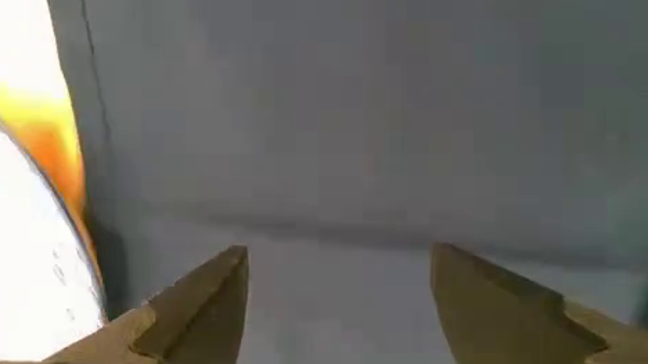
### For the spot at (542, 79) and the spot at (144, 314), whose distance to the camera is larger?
spot at (542, 79)

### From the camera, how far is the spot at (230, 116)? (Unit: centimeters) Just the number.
15.1

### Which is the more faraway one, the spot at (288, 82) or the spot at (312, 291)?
spot at (312, 291)

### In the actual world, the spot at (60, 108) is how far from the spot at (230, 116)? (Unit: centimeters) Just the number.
6.4

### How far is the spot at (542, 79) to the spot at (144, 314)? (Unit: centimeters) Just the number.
12.6

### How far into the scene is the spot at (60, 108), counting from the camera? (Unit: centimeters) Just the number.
15.7

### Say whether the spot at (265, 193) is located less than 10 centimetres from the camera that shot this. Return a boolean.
False

